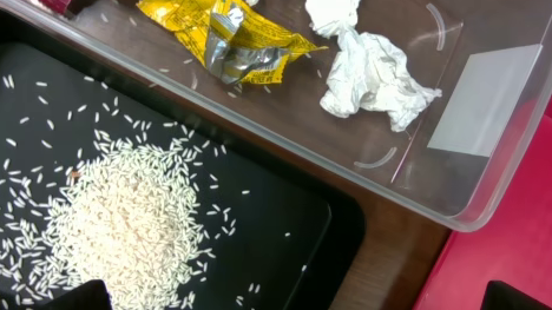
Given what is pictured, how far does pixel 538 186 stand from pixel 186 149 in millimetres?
317

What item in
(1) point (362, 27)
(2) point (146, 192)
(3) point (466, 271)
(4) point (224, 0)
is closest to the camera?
(4) point (224, 0)

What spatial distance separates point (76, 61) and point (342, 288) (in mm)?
249

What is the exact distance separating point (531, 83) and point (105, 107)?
0.888 ft

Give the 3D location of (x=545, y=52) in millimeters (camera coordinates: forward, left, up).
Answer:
(230, -169, 65)

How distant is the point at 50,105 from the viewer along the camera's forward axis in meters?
0.247

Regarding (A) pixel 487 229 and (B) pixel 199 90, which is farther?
(A) pixel 487 229

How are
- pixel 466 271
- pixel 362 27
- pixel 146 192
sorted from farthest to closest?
1. pixel 466 271
2. pixel 362 27
3. pixel 146 192

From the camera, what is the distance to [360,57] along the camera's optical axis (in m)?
0.270

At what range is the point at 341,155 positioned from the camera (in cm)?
29.5

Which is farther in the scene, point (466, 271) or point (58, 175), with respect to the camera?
point (466, 271)

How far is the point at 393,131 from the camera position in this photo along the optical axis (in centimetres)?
30.4

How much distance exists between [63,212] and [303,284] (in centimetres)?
17.4

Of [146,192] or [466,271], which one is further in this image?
[466,271]

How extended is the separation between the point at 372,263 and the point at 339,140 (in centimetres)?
10.6

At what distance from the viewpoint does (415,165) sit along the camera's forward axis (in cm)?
29.9

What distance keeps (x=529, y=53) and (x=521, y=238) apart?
0.189 meters

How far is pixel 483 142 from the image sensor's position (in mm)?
236

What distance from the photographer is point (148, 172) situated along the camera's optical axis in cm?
26.2

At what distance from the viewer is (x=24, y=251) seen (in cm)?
24.9

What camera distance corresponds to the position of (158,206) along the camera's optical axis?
26.5cm

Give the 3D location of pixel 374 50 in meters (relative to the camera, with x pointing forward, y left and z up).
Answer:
(0.272, -0.071, 0.075)

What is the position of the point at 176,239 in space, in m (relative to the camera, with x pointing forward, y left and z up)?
(0.269, 0.069, -0.059)
